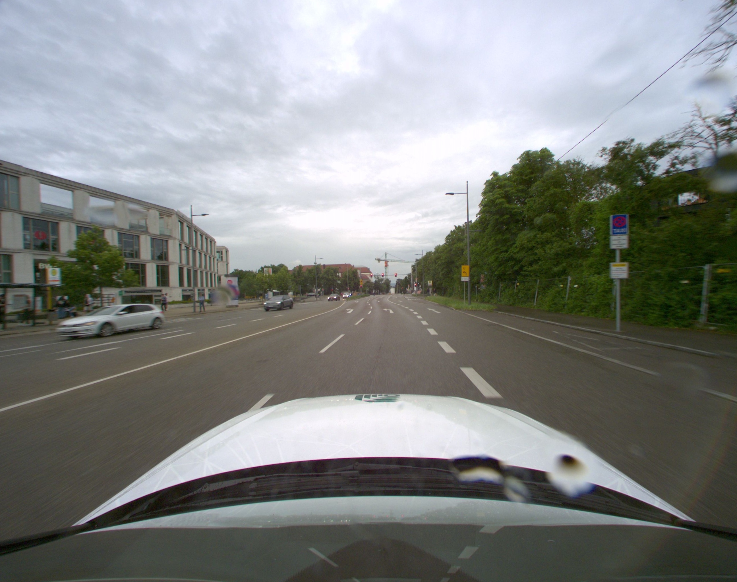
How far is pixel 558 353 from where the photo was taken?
267 inches

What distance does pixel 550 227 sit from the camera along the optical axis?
2192 centimetres

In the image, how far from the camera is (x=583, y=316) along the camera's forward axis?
13497 mm

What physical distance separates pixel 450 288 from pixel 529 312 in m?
33.7

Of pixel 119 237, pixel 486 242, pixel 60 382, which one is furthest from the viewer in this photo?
pixel 119 237

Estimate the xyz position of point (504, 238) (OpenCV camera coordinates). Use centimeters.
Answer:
(1120, -434, 2363)

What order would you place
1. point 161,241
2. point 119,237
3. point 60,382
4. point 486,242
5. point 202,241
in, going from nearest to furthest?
point 60,382 → point 486,242 → point 119,237 → point 161,241 → point 202,241

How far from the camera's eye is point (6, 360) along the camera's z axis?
779 centimetres

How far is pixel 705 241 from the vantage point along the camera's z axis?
9767mm

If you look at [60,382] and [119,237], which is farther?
[119,237]

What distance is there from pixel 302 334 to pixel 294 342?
1.64 m

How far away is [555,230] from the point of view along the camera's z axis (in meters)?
19.4

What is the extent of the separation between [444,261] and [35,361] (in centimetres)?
4995

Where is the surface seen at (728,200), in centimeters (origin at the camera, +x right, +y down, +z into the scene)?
(1252, -310, 973)

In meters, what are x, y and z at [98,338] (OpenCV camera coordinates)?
(-12.42, 2.19, 12.44)

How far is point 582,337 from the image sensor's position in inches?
341

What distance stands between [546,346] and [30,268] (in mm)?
45619

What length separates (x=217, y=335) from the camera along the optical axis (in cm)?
1057

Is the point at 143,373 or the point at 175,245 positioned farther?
the point at 175,245

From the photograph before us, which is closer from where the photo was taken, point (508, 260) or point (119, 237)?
point (508, 260)

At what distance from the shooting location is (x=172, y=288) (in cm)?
4376

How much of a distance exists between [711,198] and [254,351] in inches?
641

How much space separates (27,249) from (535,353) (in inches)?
1822
